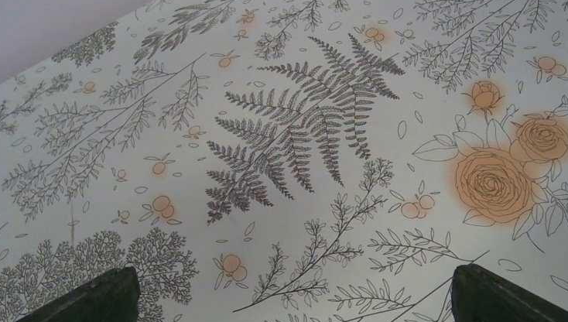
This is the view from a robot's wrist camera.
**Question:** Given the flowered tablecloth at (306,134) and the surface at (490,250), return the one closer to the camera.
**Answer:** The surface at (490,250) is closer to the camera.

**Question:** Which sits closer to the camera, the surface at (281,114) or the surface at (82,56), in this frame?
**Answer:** the surface at (281,114)

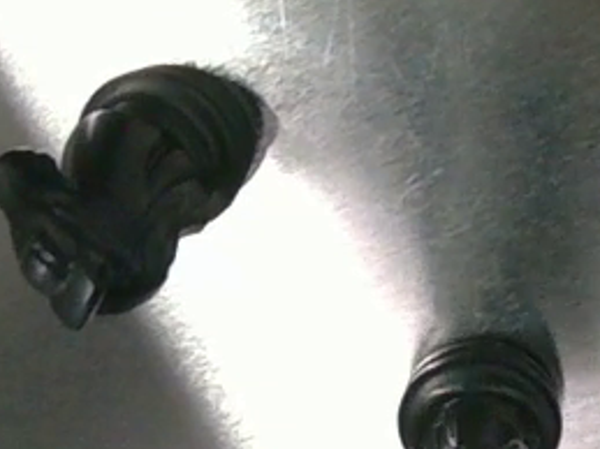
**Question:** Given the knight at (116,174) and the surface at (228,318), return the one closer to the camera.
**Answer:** The knight at (116,174) is closer to the camera.

